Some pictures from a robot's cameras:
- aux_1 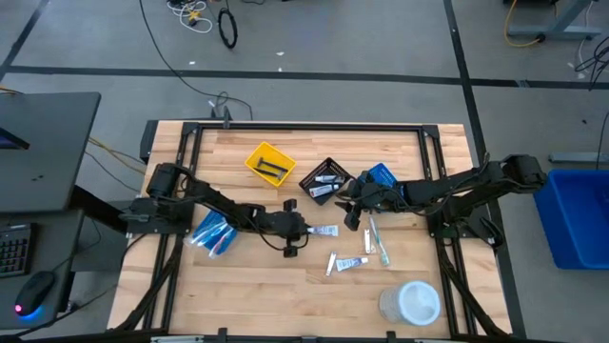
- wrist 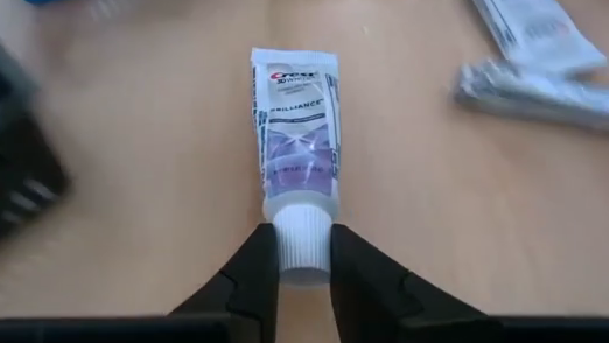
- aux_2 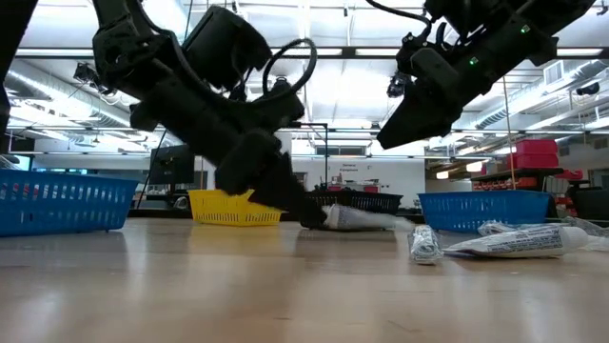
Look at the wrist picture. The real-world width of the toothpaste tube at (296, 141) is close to 2.4 cm.
